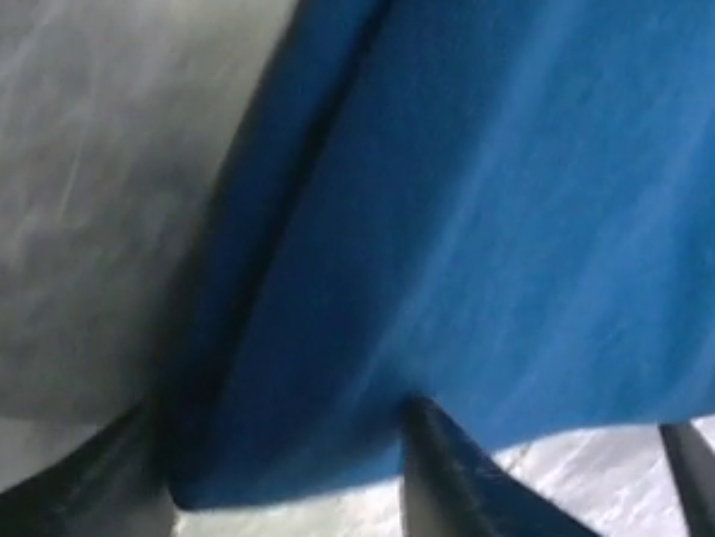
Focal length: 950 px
Input: Please report the distance between the lens and point (398, 309). Report lengths in cm. Round it.
Output: Point (398, 309) is at a depth of 14 cm.
Input: Check the photo: how much farther is point (672, 403) than point (559, 282) in cm? Round it.
Output: The camera's distance to point (672, 403) is greater than its distance to point (559, 282) by 9 cm.
Input: what is distance of point (523, 463) to the camera
Report lengths in cm. Round it.
Output: Point (523, 463) lies at roughly 28 cm from the camera.
Input: Can you tell how far point (275, 157) is from the camera in cm? Round it.
Output: From the viewpoint of this photo, point (275, 157) is 12 cm away.
Input: Estimate the real-world distance between point (275, 157) and point (559, 282). Report lengths in cm. Round it.
Output: The real-world distance between point (275, 157) and point (559, 282) is approximately 7 cm.
Input: Point (215, 299) is how far from the camera in cm? Round it.
Output: The camera is separated from point (215, 299) by 13 cm.
